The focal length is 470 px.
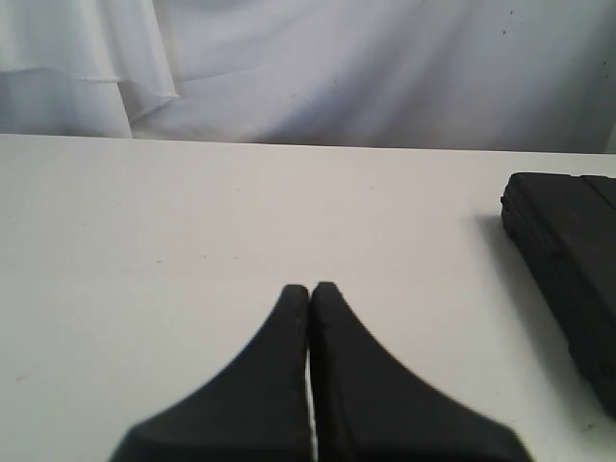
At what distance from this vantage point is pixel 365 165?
0.634m

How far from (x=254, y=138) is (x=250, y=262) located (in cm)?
39.5

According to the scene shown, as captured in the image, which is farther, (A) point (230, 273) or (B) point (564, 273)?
(A) point (230, 273)

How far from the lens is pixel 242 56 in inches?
28.72

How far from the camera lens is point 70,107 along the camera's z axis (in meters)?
0.757

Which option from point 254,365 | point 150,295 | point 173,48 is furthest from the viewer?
point 173,48

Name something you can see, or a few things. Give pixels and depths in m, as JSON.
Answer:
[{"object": "table", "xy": [145, 241], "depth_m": 0.477}]

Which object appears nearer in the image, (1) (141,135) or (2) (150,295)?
(2) (150,295)

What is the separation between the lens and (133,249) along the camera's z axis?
464 millimetres

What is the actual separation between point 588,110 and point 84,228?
77.0 centimetres

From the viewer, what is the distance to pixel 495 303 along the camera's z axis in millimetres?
408

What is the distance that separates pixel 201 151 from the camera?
661mm

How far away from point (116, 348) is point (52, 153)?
0.390 meters

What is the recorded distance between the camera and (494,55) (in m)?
0.733

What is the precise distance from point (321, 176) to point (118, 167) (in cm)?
26.0

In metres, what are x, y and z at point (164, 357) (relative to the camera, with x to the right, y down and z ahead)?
(-0.105, 0.109, 0.352)

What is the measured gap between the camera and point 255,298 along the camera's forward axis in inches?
16.04

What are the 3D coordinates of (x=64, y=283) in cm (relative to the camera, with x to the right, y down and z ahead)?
(-21.2, 6.5, 42.1)
